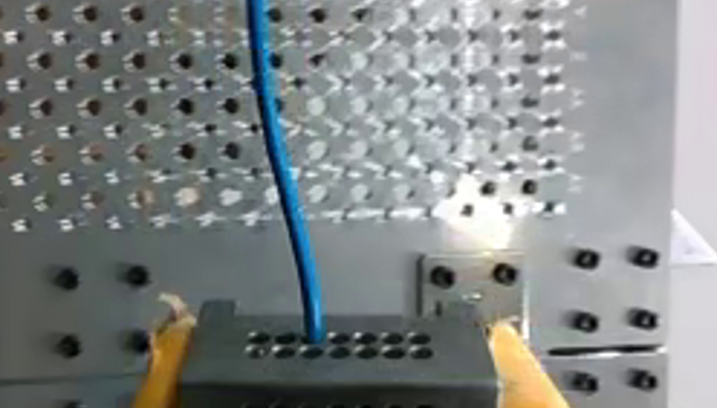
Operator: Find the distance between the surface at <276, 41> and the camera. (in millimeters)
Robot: 391
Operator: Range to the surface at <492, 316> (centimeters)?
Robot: 41.1
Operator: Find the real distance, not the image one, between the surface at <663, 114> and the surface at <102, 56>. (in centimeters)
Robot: 26.2
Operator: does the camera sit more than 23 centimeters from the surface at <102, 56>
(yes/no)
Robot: yes
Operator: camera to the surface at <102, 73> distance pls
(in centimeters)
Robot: 37.8
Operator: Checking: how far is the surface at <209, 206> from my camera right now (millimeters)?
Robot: 389
